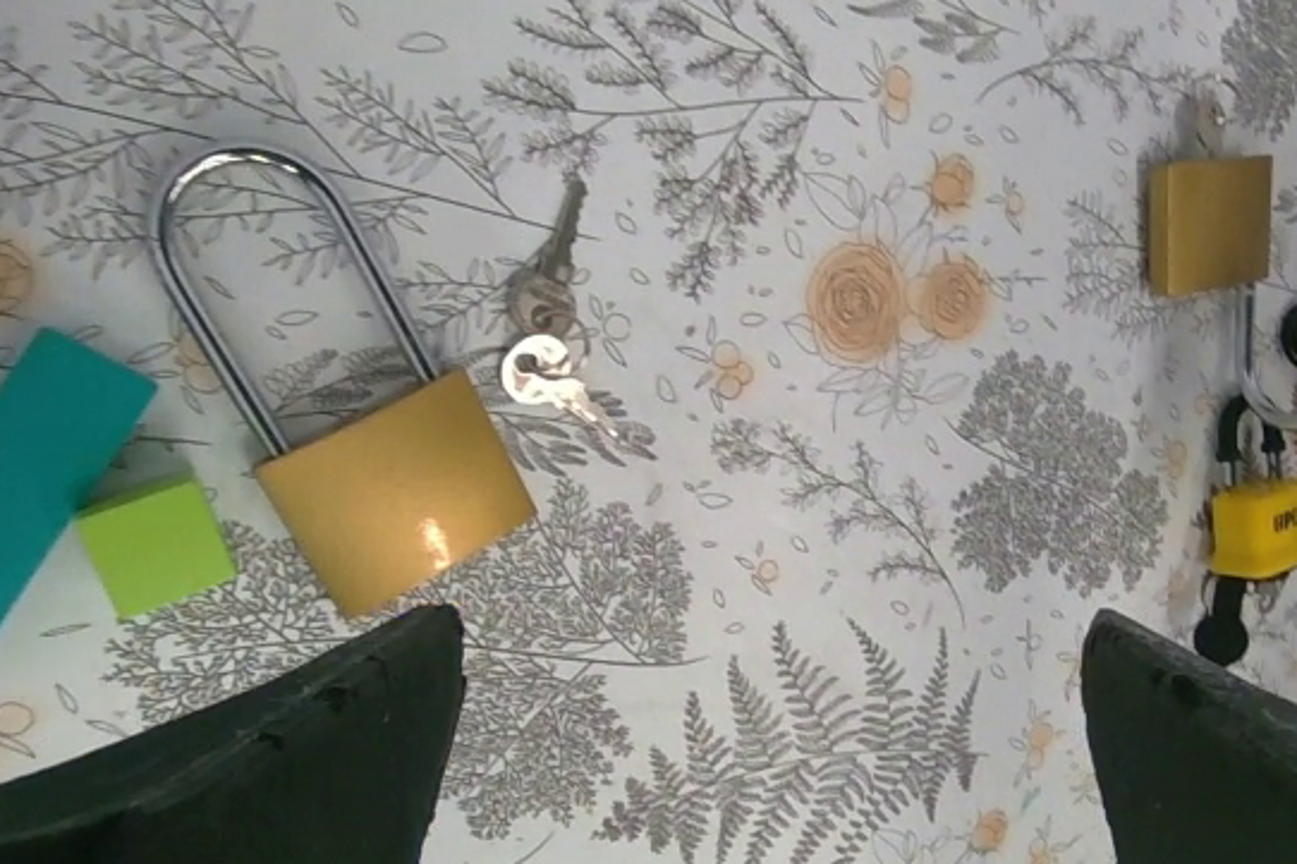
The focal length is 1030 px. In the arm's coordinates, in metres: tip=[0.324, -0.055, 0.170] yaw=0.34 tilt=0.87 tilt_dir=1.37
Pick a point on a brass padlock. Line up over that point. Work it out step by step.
Brass padlock: pixel (396, 496)
Where the gripper would land: (482, 495)
Gap right in the image: about -0.021 m
Gap up in the image: about 0.002 m
Image right, in the arm's axes = (cos(yaw), sin(yaw)) = (cos(0.34), sin(0.34)) = (0.943, 0.333)
Image up, in the arm's axes = (-sin(yaw), cos(yaw)) = (-0.333, 0.943)
Move = gap right * image right + gap up * image up = -0.021 * (0.943, 0.333) + 0.002 * (-0.333, 0.943) = (-0.020, -0.005) m
New position = tip + move = (0.324, -0.055) + (-0.020, -0.005) = (0.304, -0.060) m
Length of the move = sqrt((-0.020)^2 + (-0.005)^2) = 0.021 m
Lined up before the move (within 0.02 m)? 0.021 >= 0.02, so no
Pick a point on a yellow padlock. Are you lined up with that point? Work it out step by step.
Yellow padlock: pixel (1262, 527)
Where the gripper would land: (482, 495)
Gap right in the image: about 0.325 m
Gap up in the image: about -0.038 m
Image right, in the arm's axes = (cos(yaw), sin(yaw)) = (cos(0.34), sin(0.34)) = (0.943, 0.333)
Image up, in the arm's axes = (-sin(yaw), cos(yaw)) = (-0.333, 0.943)
Move = gap right * image right + gap up * image up = 0.325 * (0.943, 0.333) + (-0.038) * (-0.333, 0.943) = (0.319, 0.072) m
New position = tip + move = (0.324, -0.055) + (0.319, 0.072) = (0.643, 0.017) m
Length of the move = sqrt(0.319^2 + 0.072^2) = 0.327 m
Lined up (within 0.02 m)? 0.327 >= 0.02, so no
